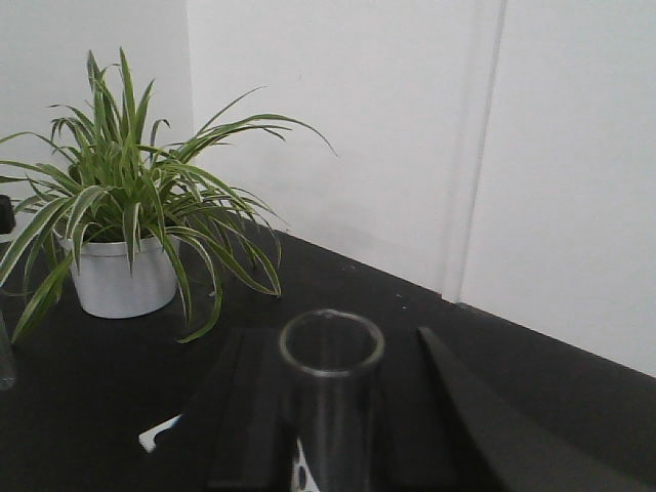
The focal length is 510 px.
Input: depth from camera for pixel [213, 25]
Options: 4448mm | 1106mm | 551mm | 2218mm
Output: 1106mm
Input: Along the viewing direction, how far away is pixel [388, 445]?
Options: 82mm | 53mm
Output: 82mm
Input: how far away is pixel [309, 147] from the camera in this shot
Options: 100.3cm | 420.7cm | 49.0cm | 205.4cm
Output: 100.3cm
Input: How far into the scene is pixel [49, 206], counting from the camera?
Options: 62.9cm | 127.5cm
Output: 62.9cm
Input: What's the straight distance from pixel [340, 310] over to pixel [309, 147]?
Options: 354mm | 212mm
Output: 354mm
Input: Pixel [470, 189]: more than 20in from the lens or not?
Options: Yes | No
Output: Yes
